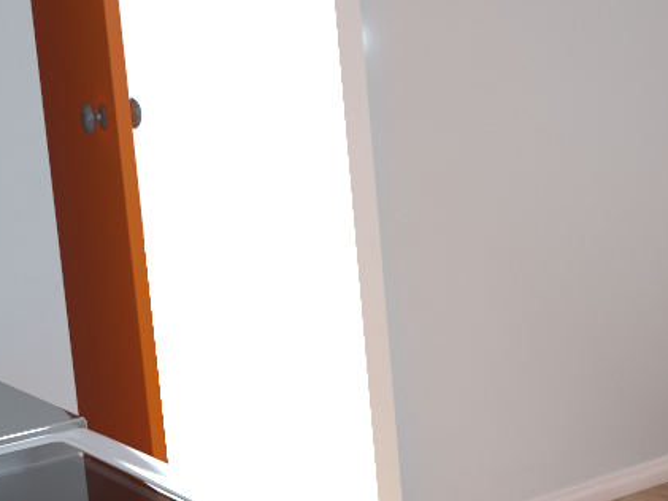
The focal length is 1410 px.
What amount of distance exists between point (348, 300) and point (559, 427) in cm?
869

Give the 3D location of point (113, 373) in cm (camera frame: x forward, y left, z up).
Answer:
(186, 29, -16)

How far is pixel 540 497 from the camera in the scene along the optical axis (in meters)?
3.43

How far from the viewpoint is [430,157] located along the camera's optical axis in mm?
3166

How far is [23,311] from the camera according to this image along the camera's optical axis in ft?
5.48

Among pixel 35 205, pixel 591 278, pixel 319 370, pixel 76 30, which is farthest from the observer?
pixel 319 370

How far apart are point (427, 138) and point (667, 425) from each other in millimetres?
1058

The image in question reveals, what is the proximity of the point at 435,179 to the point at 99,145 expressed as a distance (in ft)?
4.92

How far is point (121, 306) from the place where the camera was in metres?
1.79

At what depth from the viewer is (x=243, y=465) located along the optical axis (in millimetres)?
7688

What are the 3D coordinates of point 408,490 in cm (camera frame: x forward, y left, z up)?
(320, -16, -54)

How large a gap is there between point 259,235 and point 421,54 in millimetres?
13486

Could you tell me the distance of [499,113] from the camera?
3.27m

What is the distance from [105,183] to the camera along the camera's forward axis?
69.8 inches

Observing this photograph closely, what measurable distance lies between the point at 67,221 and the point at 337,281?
11171 millimetres

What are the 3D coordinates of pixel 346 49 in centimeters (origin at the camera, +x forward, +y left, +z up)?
(298, -3, 42)

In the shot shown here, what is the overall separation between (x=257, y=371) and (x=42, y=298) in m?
8.17

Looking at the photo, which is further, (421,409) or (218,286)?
(218,286)

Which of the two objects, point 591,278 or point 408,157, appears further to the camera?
point 591,278

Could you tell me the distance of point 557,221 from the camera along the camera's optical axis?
11.1ft

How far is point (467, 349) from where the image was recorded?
327 centimetres

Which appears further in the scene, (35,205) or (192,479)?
(35,205)

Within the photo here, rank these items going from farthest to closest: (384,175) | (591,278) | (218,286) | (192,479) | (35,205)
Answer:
(218,286), (591,278), (384,175), (35,205), (192,479)
